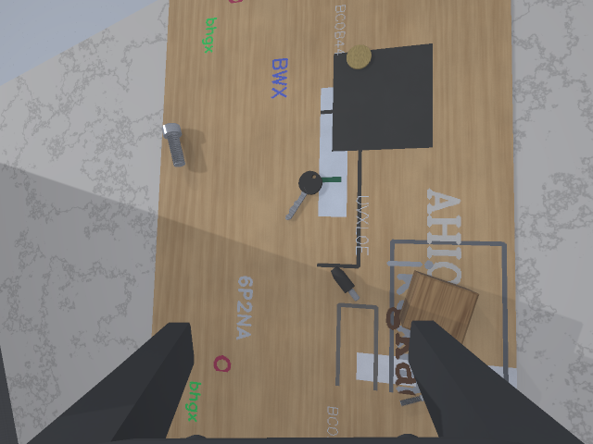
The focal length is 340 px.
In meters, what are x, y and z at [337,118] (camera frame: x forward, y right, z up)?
(0.319, 0.039, 0.098)

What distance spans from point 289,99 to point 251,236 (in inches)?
5.52

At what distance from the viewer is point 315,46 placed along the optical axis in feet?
1.080

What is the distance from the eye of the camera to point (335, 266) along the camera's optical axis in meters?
0.302

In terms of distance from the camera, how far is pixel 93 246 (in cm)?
37.5

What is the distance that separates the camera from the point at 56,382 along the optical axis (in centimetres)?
37.4

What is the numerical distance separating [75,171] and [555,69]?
19.21 inches

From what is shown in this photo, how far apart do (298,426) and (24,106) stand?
0.482 meters

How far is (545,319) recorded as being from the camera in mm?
270

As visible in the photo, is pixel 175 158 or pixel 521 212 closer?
pixel 521 212

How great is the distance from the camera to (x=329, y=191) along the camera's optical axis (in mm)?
316

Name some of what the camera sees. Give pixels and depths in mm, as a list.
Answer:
- key (307, 189): 318 mm
- block (438, 304): 248 mm
- plug (344, 282): 296 mm
- coin (359, 56): 316 mm
- bolt (411, 400): 282 mm

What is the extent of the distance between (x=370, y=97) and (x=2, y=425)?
62.5 cm

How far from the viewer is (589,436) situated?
0.258 meters

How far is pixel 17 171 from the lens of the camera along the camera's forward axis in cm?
40.8

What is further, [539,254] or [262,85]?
[262,85]

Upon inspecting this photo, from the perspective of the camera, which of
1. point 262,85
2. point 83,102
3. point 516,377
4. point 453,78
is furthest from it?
point 83,102

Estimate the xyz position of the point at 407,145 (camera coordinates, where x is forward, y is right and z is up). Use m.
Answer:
(0.303, 0.100, 0.069)
